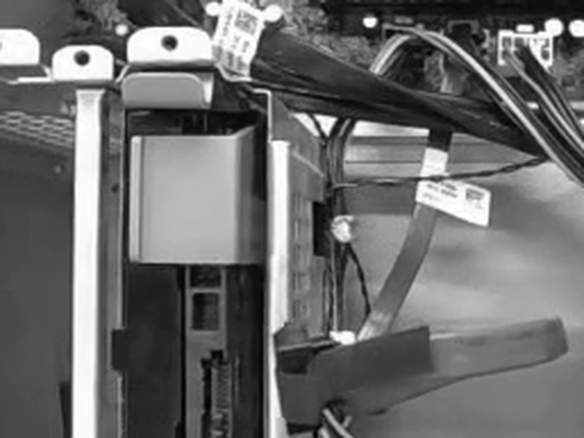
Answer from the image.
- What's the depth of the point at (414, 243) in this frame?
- Approximately 26.8 centimetres.
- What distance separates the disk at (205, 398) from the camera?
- I'd estimate 19.2 centimetres.
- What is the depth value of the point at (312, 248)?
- It's roughly 24.7 centimetres from the lens.
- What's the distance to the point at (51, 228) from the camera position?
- I'd estimate 33.0 centimetres.
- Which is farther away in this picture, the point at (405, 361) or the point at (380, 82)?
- The point at (380, 82) sits farther back.
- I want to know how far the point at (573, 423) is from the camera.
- The camera is 32.4 centimetres from the point at (573, 423).
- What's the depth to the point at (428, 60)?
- That's 31.1 centimetres.
